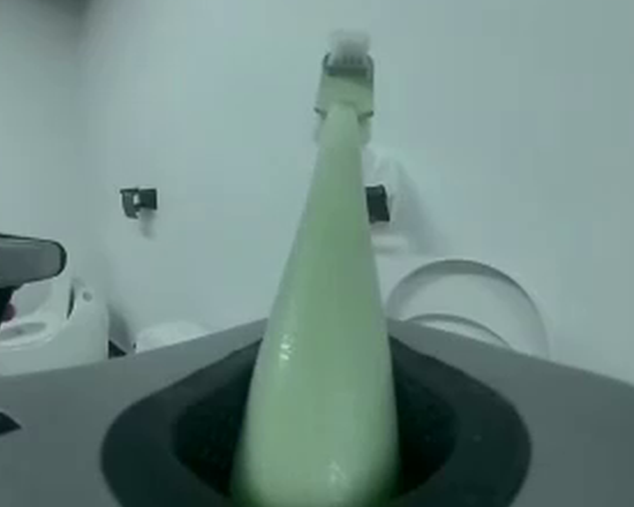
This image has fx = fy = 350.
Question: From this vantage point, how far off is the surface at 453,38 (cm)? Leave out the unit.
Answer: 64.4

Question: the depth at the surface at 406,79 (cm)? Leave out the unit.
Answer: 73.5

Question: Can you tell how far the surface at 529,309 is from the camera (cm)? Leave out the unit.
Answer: 55.7

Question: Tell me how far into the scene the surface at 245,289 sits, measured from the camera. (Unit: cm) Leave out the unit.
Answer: 123.7

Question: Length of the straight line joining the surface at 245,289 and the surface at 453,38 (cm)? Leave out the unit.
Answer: 101.2

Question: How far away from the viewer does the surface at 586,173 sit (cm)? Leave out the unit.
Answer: 57.9

